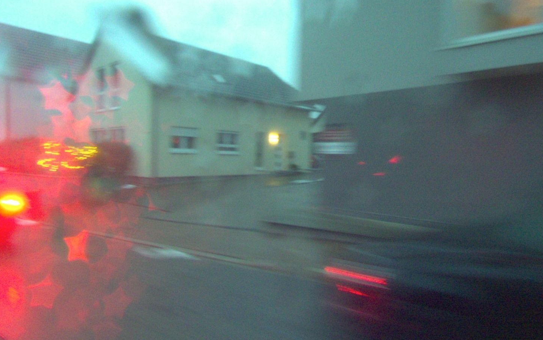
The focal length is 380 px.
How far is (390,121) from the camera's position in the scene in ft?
23.9

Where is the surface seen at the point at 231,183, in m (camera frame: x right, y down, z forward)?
(-1.78, 0.58, 16.51)

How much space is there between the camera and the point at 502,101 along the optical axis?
6157 mm

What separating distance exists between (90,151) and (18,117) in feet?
26.3

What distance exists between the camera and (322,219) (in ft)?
25.7

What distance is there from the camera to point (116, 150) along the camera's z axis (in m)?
15.1

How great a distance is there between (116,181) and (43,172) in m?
2.90

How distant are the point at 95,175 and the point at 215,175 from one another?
569 centimetres

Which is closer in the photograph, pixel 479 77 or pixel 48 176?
pixel 479 77

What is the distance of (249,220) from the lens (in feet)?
29.5

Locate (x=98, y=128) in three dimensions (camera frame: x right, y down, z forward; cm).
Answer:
(-882, -205, 1829)

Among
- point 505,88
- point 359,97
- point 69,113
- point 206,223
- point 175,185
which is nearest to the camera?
point 505,88

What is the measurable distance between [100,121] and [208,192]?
8.20 metres

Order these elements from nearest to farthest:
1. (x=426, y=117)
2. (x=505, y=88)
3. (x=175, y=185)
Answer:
(x=505, y=88), (x=426, y=117), (x=175, y=185)

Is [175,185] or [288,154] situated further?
[288,154]

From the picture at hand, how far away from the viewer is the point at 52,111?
791 inches

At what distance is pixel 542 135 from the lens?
19.3 feet

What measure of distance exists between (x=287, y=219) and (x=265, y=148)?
13.5 meters

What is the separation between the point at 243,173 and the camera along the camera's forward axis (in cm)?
1987

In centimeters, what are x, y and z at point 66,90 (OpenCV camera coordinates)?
(-1190, -447, 2063)

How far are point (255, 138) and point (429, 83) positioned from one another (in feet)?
46.4

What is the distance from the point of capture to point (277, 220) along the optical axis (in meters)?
7.83
